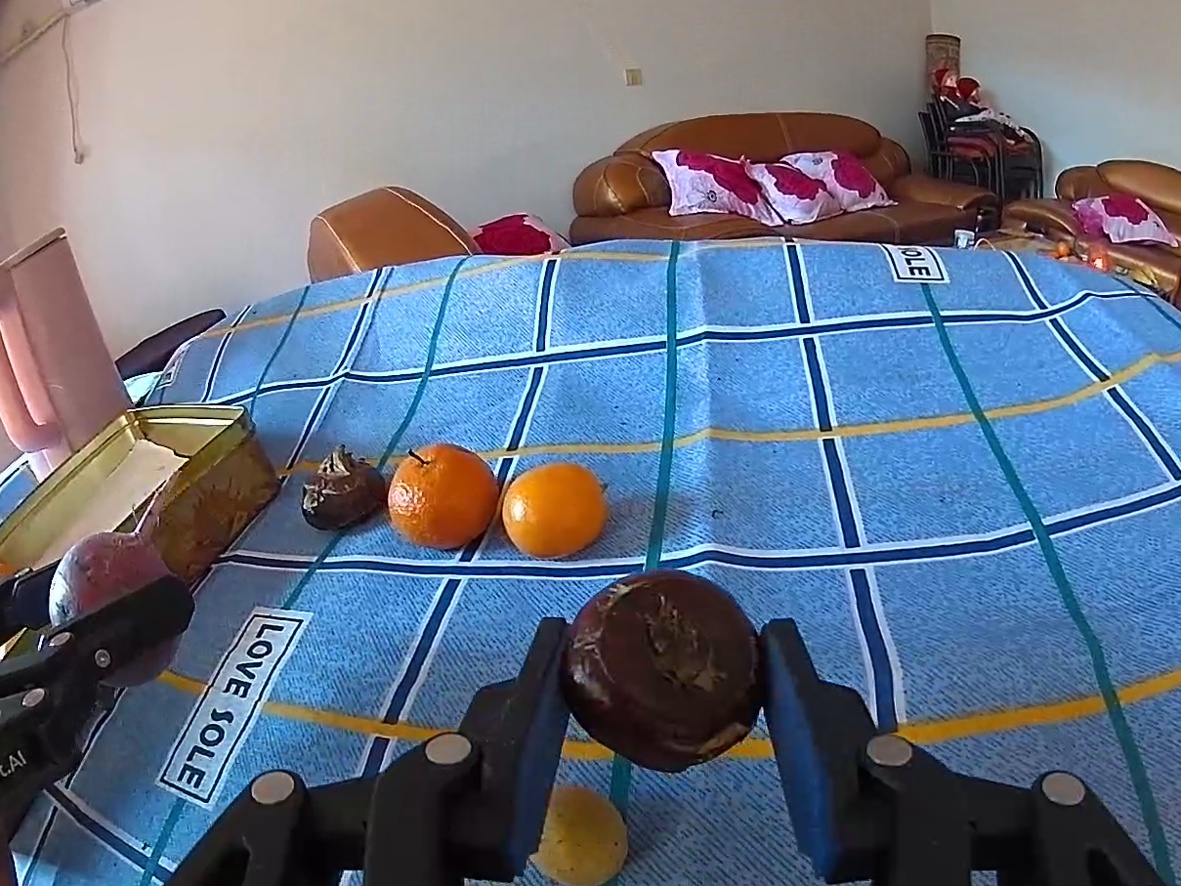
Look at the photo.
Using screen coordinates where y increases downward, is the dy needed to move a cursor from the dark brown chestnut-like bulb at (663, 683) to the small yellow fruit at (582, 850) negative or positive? positive
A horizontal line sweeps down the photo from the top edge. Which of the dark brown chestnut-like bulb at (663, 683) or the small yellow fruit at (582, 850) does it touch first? the dark brown chestnut-like bulb
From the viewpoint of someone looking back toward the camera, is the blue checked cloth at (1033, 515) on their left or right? left
